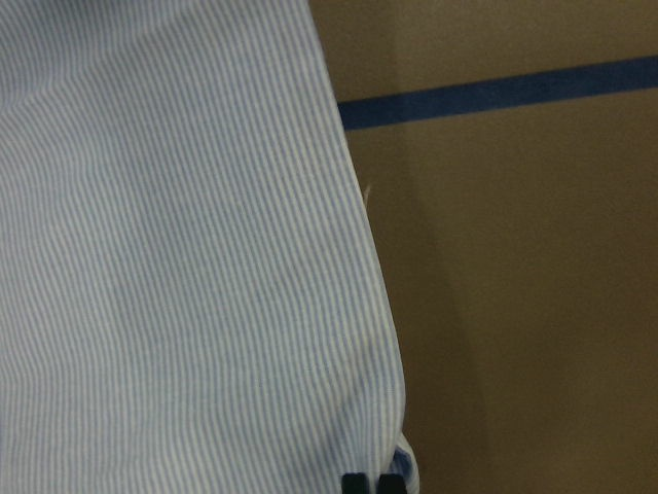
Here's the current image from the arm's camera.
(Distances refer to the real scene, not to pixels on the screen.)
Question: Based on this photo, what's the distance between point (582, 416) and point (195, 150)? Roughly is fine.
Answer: 16 cm

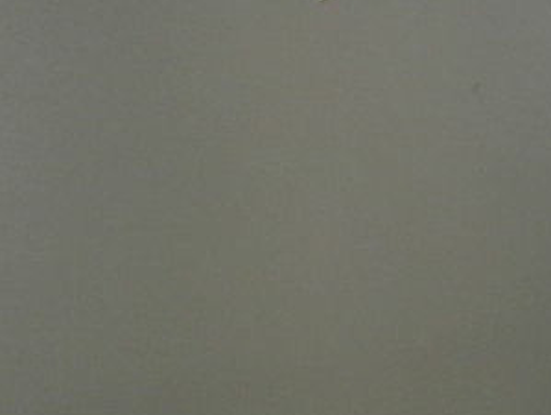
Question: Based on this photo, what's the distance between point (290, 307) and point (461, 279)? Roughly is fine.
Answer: 8 cm

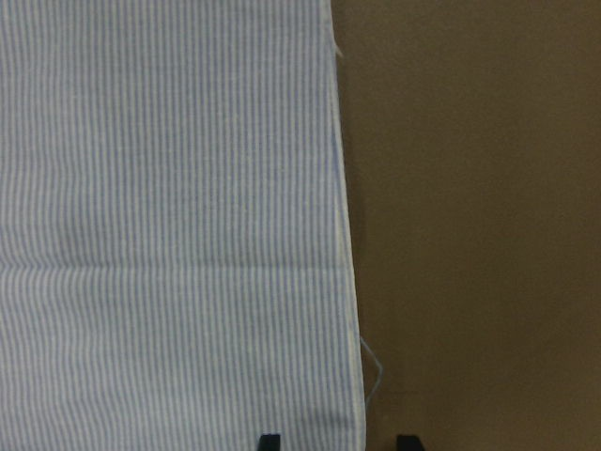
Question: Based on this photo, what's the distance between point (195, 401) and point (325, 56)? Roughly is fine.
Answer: 13 cm

